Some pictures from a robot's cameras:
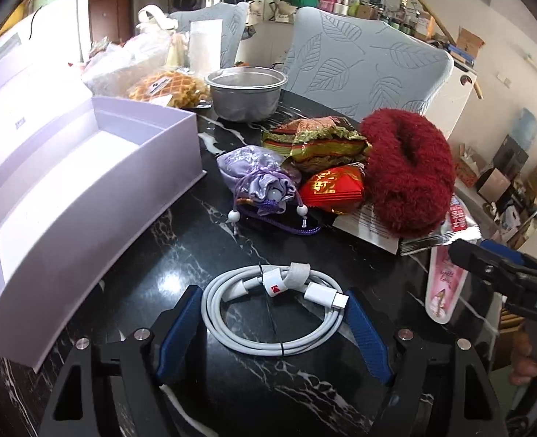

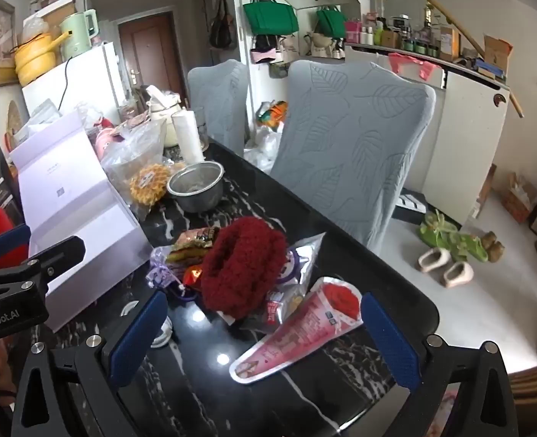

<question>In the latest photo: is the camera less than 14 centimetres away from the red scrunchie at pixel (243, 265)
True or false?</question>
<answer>false</answer>
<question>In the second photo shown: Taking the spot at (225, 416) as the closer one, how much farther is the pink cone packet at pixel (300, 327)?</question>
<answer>5.9 centimetres behind.</answer>
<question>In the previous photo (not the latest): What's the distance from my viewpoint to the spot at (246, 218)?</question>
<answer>I'd say 16.0 centimetres.</answer>
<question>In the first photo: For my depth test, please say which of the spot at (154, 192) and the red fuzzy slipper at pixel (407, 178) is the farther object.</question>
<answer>Probably the spot at (154, 192).</answer>
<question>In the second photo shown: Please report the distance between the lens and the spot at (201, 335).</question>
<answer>It's roughly 22.5 centimetres from the lens.</answer>
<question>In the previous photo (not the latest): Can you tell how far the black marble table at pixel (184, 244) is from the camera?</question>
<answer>The depth is 14.1 centimetres.</answer>
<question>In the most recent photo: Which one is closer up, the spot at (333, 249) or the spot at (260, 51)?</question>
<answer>The spot at (333, 249) sits closer.</answer>
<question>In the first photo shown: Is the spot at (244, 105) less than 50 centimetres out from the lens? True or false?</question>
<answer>true</answer>
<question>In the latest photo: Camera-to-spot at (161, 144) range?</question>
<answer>Maybe 46.6 centimetres.</answer>
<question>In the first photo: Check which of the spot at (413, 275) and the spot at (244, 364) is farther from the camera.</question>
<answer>I think the spot at (413, 275).</answer>
